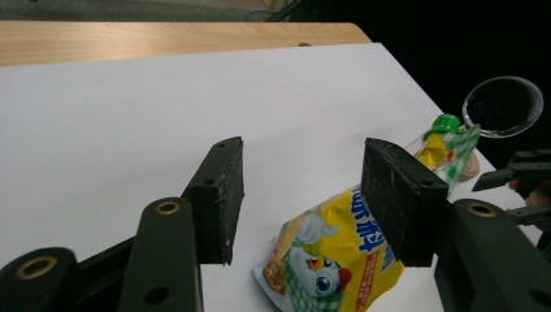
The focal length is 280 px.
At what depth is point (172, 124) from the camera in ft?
1.017

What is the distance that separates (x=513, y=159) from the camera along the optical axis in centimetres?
32.5

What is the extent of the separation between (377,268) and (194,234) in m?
0.156

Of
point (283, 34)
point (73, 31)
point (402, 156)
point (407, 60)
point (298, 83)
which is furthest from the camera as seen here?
point (407, 60)

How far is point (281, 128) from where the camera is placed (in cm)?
37.9

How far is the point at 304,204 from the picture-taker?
0.329m

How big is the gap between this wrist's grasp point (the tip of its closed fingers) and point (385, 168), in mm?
33

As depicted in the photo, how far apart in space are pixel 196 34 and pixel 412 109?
0.428 metres

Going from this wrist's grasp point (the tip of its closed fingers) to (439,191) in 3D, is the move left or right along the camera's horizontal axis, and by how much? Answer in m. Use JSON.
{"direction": "right", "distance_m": 0.032}

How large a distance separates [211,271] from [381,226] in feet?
0.637

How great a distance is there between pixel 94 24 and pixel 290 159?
1.005 ft

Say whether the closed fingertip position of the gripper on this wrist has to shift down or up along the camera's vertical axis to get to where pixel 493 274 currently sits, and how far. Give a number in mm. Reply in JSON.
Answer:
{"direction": "down", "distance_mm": 20}

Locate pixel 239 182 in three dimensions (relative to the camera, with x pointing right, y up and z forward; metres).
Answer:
(-0.013, -0.009, 0.101)

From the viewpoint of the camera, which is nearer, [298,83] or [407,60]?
[298,83]

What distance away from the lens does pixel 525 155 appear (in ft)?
1.049

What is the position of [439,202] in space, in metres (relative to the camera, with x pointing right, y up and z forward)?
(0.043, -0.012, 0.073)

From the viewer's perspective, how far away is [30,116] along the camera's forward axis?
0.250 meters

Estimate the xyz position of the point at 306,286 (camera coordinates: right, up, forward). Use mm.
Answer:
(22, -94, 203)

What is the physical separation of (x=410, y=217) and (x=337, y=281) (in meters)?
0.132

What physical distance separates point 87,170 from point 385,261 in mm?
252

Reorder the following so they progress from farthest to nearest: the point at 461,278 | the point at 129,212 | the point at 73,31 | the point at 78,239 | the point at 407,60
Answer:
the point at 407,60
the point at 73,31
the point at 129,212
the point at 78,239
the point at 461,278

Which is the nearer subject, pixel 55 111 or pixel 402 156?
pixel 402 156

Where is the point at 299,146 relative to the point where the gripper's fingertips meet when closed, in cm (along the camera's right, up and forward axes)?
(2.2, 1.5, 26.5)

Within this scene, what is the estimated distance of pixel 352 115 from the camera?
46.7 centimetres

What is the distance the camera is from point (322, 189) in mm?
353

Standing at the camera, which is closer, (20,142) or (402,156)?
(402,156)

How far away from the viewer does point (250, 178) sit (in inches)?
12.42
